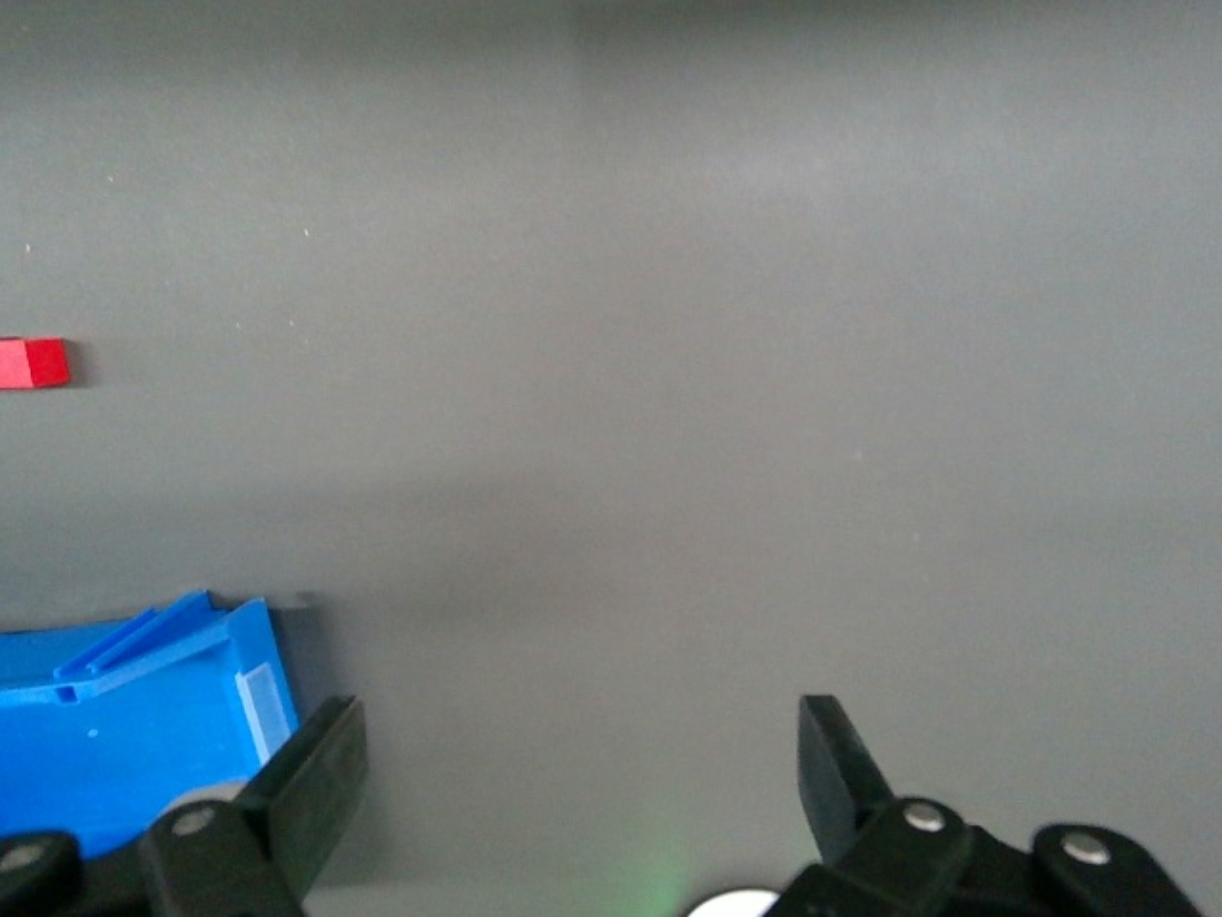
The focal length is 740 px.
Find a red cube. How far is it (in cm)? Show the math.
Location: (31, 362)
Endpoints: (35, 339), (35, 386)
Size in the image = 386 - 339 = 47 px
Physical size ≈ 3.6 cm
Depth = focal length · physical size / size in the image = 740 · 3.6 / 47 = 56.7 cm
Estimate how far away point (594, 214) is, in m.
0.54
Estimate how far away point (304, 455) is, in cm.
59.7
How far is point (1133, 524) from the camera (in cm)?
59.1
